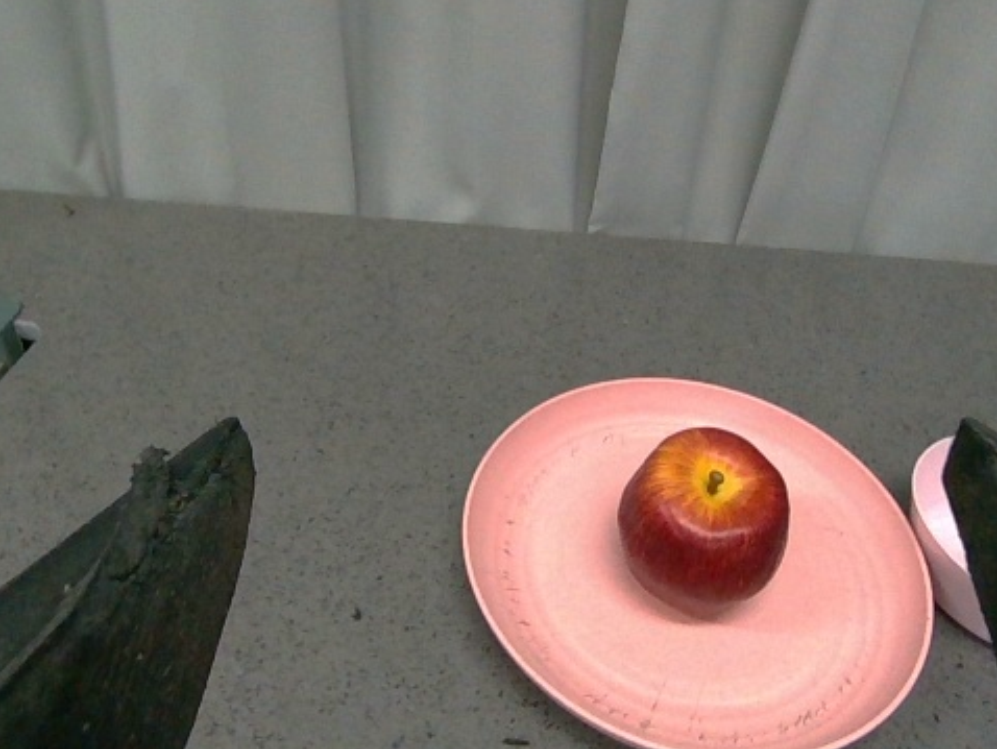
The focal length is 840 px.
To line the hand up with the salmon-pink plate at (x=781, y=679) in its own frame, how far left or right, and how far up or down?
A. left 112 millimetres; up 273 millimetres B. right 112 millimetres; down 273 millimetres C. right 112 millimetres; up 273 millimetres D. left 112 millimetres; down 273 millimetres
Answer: B.
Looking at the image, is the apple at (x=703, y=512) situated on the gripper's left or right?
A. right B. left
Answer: A.
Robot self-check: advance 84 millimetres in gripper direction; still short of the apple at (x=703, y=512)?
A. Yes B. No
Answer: A.
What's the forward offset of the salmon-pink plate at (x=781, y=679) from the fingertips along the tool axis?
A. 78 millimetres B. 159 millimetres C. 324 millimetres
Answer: B.
